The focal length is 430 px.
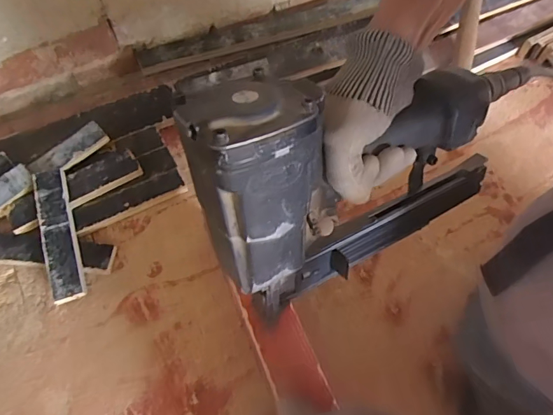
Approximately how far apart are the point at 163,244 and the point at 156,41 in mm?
355

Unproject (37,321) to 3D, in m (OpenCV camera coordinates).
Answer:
(-0.260, 0.124, 0.467)

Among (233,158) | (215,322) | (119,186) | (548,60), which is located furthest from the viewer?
(548,60)

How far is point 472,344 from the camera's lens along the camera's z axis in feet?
1.382

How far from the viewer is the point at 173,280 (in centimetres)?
50.0

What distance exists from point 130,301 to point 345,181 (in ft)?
0.995

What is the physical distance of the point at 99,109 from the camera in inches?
24.17

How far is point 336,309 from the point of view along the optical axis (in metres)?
0.499

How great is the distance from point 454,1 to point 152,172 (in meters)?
0.401

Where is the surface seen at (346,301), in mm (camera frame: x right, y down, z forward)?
(82, 110, 503)

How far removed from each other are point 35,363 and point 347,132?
15.64 inches

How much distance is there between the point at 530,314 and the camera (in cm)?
40.3

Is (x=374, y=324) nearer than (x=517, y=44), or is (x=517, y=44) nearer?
(x=374, y=324)

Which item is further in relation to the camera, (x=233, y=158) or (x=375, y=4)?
(x=375, y=4)

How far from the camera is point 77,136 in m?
0.561

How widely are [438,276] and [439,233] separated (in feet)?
0.219

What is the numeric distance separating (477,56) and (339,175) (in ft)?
1.853

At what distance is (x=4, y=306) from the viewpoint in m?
0.477

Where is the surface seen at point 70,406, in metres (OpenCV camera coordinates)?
(-0.206, 0.199, 0.428)

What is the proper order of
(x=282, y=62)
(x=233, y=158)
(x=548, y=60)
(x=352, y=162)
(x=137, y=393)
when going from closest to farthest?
1. (x=233, y=158)
2. (x=352, y=162)
3. (x=137, y=393)
4. (x=282, y=62)
5. (x=548, y=60)

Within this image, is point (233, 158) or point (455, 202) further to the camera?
point (455, 202)

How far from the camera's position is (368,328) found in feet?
1.611

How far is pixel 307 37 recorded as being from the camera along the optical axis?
2.460 ft
